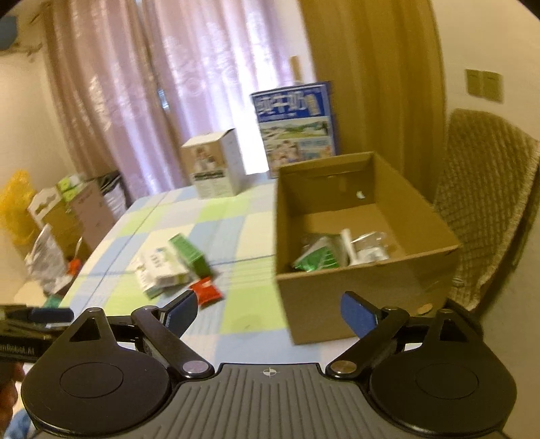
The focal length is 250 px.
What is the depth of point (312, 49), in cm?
62.6
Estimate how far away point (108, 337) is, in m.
0.061
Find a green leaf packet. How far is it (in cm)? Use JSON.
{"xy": [317, 260], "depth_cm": 34.7}
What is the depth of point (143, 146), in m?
1.535
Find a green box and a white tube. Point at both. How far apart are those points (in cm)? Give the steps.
Green box: at (189, 253), depth ≈ 45.6 cm
White tube: at (348, 247), depth ≈ 40.8 cm
Offset across the image ≈ 28.1 cm
Depth offset = 45.6 - 40.8 = 4.8 cm
Total distance = sqrt(offset across the image^2 + depth offset^2) = sqrt(28.1^2 + 4.8^2) = 28.5 cm
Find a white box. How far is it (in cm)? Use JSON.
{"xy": [159, 270], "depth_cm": 44.6}
